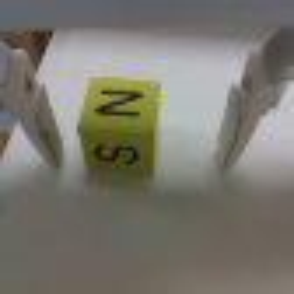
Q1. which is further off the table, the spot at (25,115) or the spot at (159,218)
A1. spot at (25,115)

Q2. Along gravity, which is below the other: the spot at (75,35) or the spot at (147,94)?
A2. spot at (75,35)

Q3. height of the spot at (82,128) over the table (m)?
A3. 0.032

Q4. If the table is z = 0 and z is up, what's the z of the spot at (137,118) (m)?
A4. 0.033

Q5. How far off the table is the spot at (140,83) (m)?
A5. 0.033

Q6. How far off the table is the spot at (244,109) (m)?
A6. 0.036

